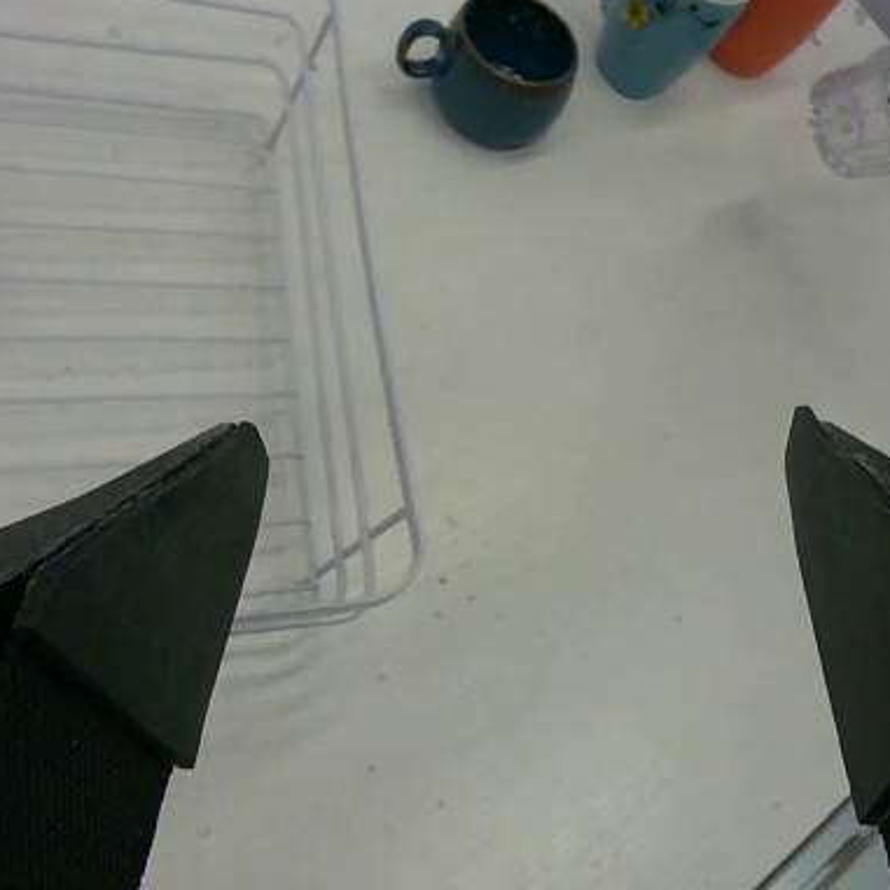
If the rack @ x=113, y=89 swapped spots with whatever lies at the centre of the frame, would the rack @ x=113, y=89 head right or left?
Right
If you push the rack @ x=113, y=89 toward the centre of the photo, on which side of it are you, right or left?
Left
